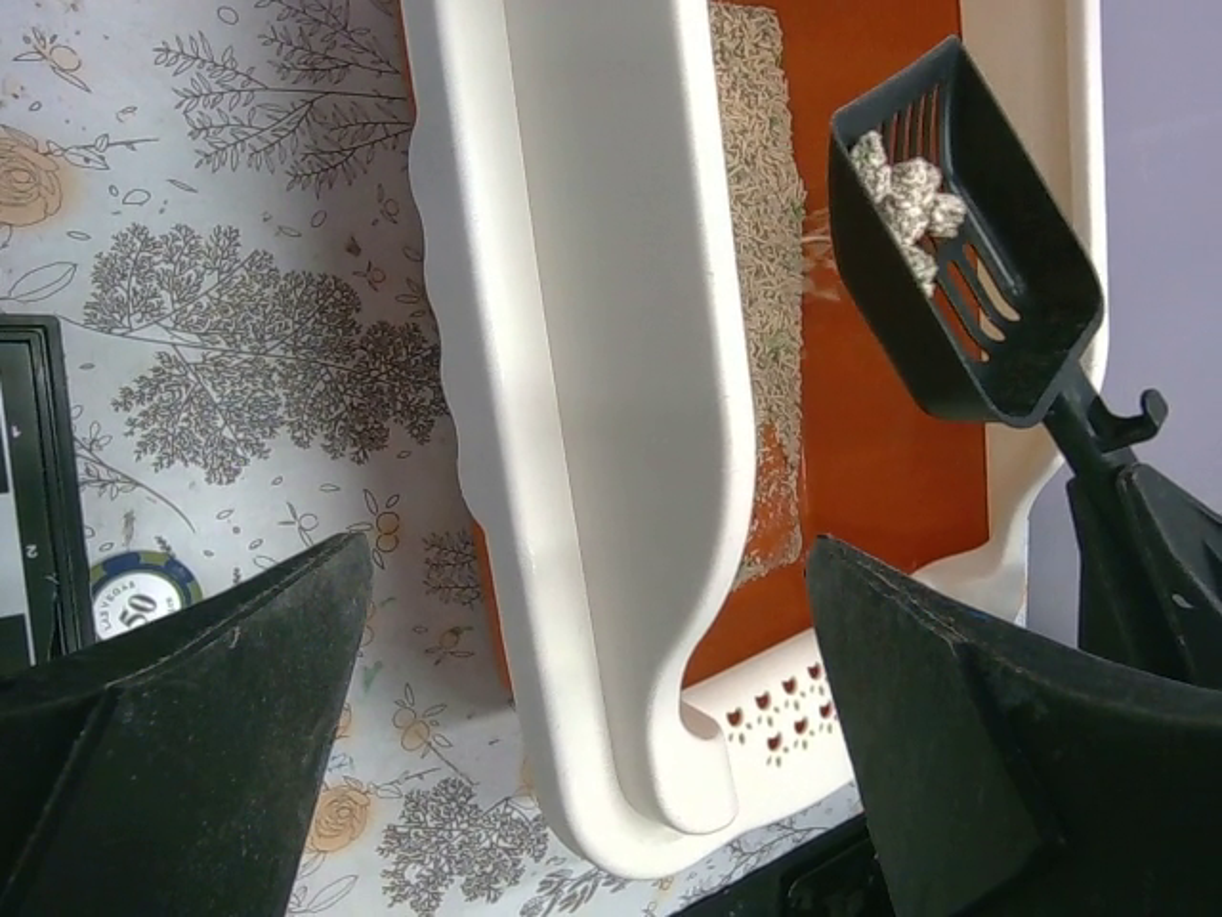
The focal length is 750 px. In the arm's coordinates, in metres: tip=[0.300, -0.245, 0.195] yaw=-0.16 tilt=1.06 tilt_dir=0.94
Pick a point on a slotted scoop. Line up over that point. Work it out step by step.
Slotted scoop: at (986, 348)
Going straight down, the gripper lands at: (309, 515)
Offset right in the image ≈ 0.174 m
Offset up in the image ≈ 0.062 m
Image right, in the arm's axes = (cos(yaw), sin(yaw)) = (cos(-0.16), sin(-0.16)) = (0.987, -0.159)
Image up, in the arm's axes = (-sin(yaw), cos(yaw)) = (0.159, 0.987)
Move = offset right · image right + offset up · image up = 0.174 · (0.987, -0.159) + 0.062 · (0.159, 0.987) = (0.182, 0.034) m
Target = tip + move = (0.300, -0.245) + (0.182, 0.034) = (0.482, -0.211) m
Length of the move = √(0.182² + 0.034²) = 0.185 m
Lined up before the move (within 0.02 m)? 0.185 ≥ 0.02, so no
